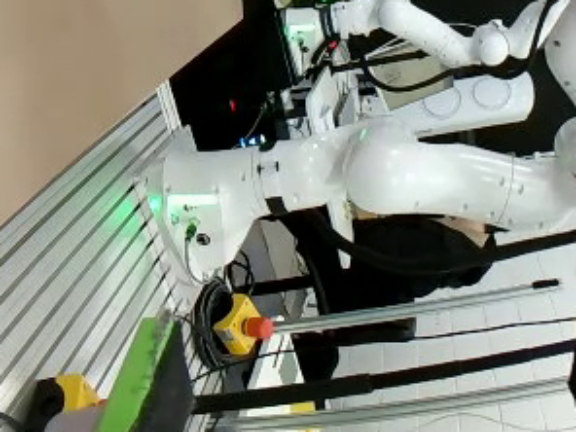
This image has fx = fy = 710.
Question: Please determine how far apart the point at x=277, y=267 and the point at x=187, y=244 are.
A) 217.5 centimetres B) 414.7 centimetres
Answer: A

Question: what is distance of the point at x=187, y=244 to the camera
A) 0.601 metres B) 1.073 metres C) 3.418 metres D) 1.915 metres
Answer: B

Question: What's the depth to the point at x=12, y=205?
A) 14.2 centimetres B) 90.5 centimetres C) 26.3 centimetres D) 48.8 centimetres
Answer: D

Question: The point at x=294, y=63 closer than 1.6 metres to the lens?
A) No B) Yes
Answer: A

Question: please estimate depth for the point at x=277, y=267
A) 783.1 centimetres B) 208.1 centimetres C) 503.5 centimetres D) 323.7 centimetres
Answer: D

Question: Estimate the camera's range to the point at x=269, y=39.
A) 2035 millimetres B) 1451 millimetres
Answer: A

